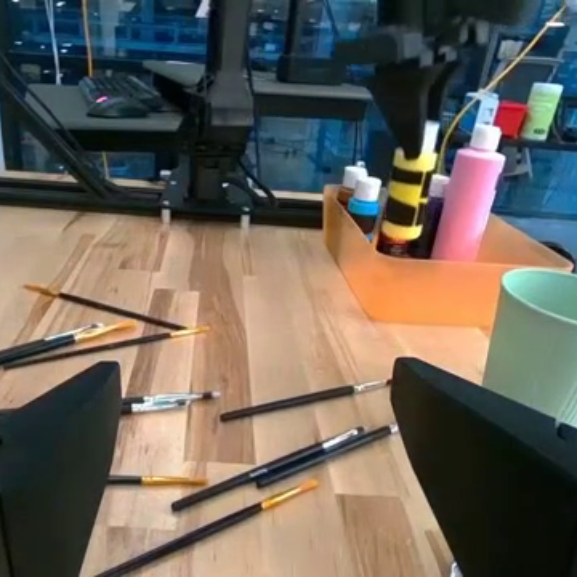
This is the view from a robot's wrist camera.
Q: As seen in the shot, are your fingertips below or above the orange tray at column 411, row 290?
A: In the shot, the fingertips are below the orange tray at column 411, row 290.
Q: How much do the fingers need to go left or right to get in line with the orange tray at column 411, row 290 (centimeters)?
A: Something like 16.4 cm to the right.
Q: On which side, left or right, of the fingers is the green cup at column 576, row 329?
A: Going by the photo, right.
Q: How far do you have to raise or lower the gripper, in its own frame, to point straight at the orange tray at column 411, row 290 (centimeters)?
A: Go 11.1 cm down.
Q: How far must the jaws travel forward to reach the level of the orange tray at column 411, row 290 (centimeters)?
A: Looks like 34.1 cm.
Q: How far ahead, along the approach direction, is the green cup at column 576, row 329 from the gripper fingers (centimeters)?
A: The green cup at column 576, row 329 is 15.6 cm ahead.
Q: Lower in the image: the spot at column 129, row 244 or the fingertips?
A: The fingertips are lower in the image.
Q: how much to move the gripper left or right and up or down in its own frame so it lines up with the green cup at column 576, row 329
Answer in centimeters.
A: Go 18.3 cm to the right and 6.3 cm down.
